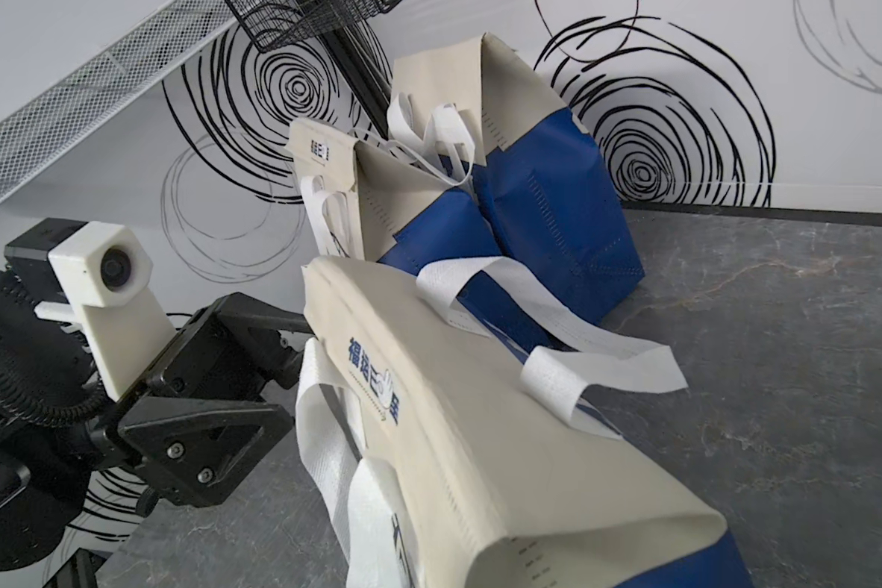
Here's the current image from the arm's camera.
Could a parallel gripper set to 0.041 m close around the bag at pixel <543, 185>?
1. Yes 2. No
2
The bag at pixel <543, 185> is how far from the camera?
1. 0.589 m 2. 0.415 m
2
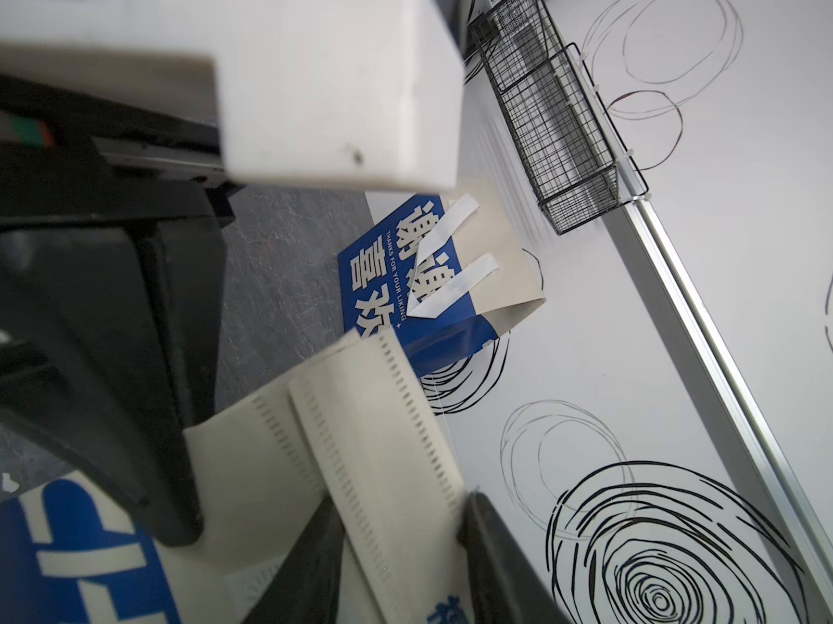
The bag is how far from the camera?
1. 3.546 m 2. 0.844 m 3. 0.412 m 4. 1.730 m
3
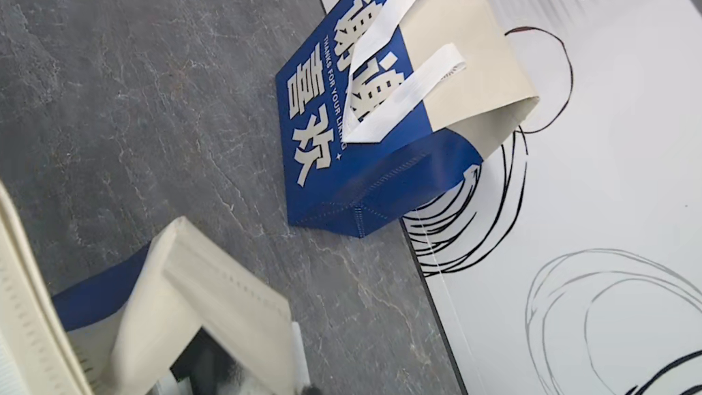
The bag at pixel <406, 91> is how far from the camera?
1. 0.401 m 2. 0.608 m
1
